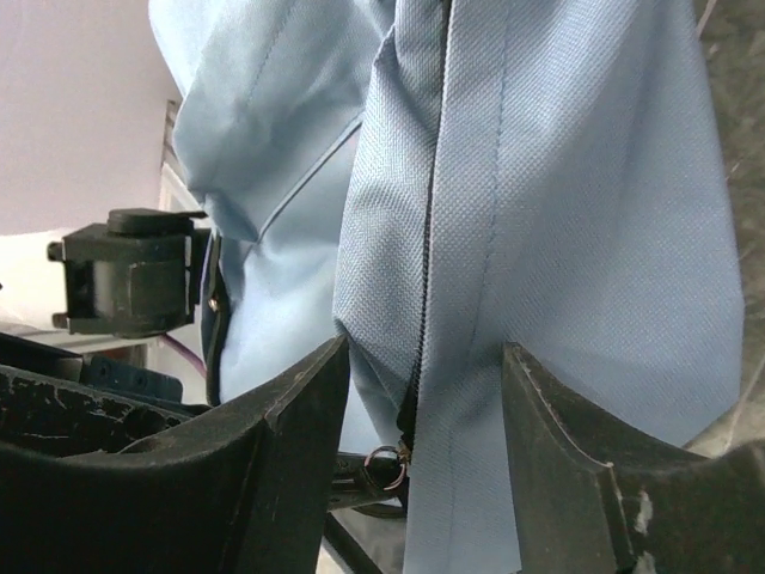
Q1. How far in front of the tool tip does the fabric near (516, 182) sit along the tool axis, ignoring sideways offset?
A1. Around 2.0 centimeters.

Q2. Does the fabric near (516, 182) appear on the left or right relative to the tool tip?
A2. Right.

